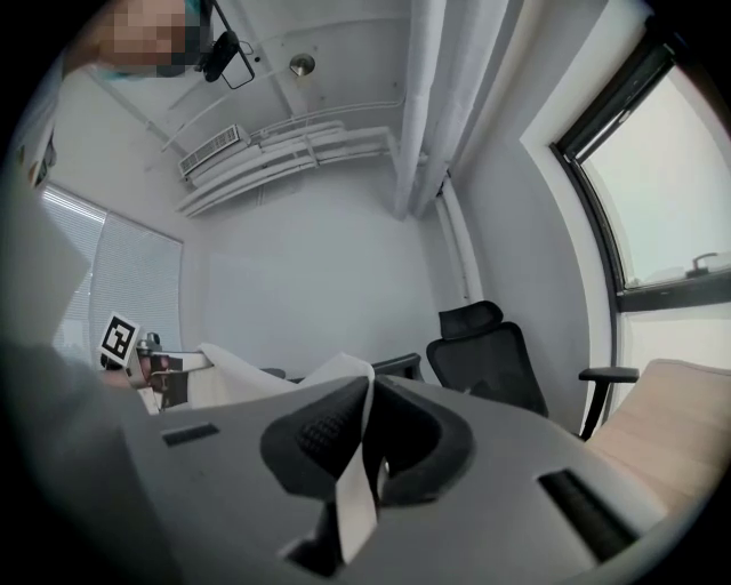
[request] How far is the spot at x=444, y=213 from me, looking through this camera?
[reply] Approx. 1.30 meters
[request] Need depth of the black chair near x=488, y=354 from the camera.
[reply] Approx. 0.70 meters
[request] I need to know which of the spot at x=368, y=201 and the spot at x=519, y=371 is farther from the camera.
[reply] The spot at x=368, y=201
[request] Where along the depth axis is the spot at x=264, y=270, counting from the camera?
[reply] Approx. 1.76 meters
[request] Along the viewing direction, how far away is the spot at x=391, y=215?
[reply] Approx. 1.73 meters
[request] Judging from the image, how far is the black chair near x=488, y=354 from the spot at x=368, y=201?
[reply] Approx. 1.77 meters
[request] how about the spot at x=257, y=170, is it farther than 3 meters from the camera
[reply] No
